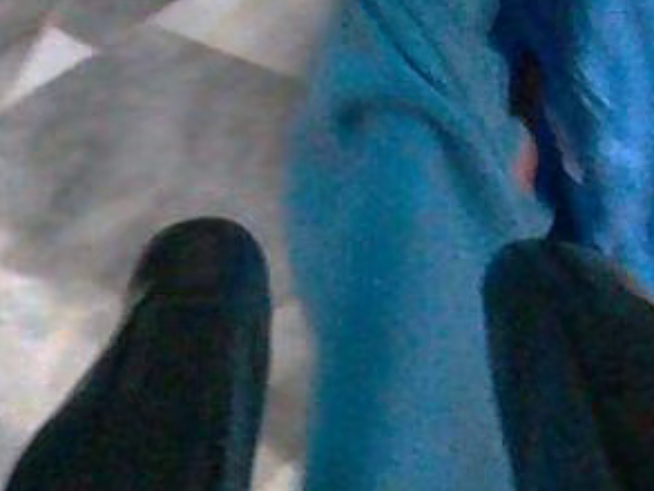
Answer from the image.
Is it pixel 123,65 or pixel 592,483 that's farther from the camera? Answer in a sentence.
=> When pixel 123,65 and pixel 592,483 are compared by camera distance, the farther is pixel 123,65.
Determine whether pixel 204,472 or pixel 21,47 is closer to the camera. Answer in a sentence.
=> Of pixel 204,472 and pixel 21,47, the shallower in depth is pixel 204,472.
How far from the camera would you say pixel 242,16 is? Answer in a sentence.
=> Pixel 242,16 appears at a camera distance of 41.8 inches.
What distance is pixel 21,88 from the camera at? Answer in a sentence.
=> Looking through the camera, pixel 21,88 is about 44.2 inches away.
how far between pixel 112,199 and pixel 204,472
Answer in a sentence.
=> Going straight from pixel 112,199 to pixel 204,472 covers 37.7 inches.
